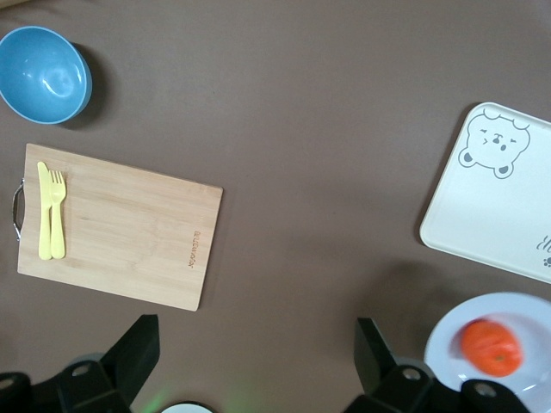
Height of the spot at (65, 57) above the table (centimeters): 1.8
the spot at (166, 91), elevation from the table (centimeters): 0.0
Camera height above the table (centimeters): 57.7
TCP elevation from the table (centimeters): 43.0
